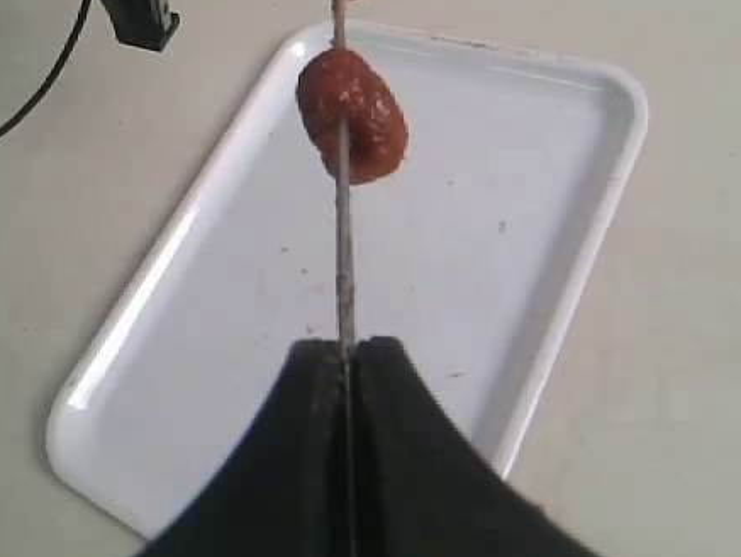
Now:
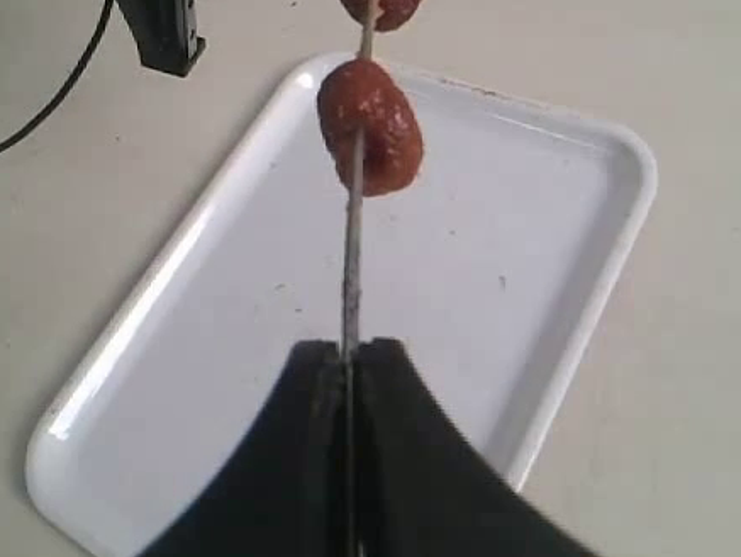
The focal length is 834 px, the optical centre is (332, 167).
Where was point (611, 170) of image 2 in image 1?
[604, 106]
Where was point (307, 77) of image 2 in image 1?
[300, 46]
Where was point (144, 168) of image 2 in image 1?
[145, 147]
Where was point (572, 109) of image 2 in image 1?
[561, 54]
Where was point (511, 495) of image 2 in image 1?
on the gripper
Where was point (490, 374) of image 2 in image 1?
[494, 315]
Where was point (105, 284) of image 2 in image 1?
[114, 261]
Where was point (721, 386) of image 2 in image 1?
[722, 308]
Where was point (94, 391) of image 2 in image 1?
[108, 363]
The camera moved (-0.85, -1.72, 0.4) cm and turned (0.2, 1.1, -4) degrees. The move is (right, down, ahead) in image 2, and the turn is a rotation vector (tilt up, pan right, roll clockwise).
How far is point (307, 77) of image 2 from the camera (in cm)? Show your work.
In image 1: (300, 46)
Lens distortion: small
Corrected for the turn = (300, 46) rotated by (-0.2, -1.1, 4) degrees = (292, 46)
Disparity in y = 46 - 77 = -31 px
Pixels from centre = 46 - 167 = -121 px
Depth = (focal length * move down - pixels from centre * move ahead) / disparity = (834 * (-1.72) - (-121) * 0.4) / (-31) = (-1434.48 - (-48.4)) / (-31) = -1386.08 / (-31) = 44.7 cm
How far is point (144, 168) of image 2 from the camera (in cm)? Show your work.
In image 1: (145, 147)
Lens distortion: small
Corrected for the turn = (145, 147) rotated by (-0.2, -1.1, 4) degrees = (130, 136)
Disparity in y = 136 - 168 = -32 px
Pixels from centre = 136 - 167 = -31 px
Depth = (focal length * move down - pixels from centre * move ahead) / disparity = (834 * (-1.72) - (-31) * 0.4) / (-32) = (-1434.48 - (-12.4)) / (-32) = -1422.08 / (-32) = 44.4 cm
